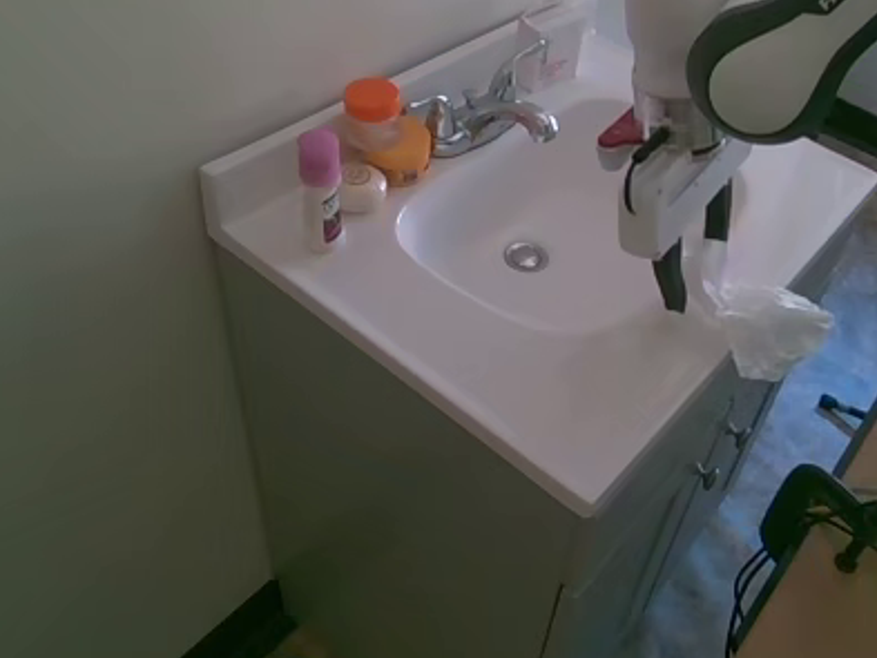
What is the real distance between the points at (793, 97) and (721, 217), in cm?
28.8
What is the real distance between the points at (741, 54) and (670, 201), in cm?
18.6
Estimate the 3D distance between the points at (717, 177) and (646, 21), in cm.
18.3
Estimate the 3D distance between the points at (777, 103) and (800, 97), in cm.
1.5
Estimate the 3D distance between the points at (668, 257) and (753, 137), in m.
0.200
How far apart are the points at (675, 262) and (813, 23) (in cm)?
28.5
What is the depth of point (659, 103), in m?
0.710
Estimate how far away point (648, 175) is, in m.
0.710
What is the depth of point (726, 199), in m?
0.849
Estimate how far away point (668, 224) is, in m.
0.738
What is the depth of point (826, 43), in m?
0.554
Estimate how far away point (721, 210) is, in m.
0.849
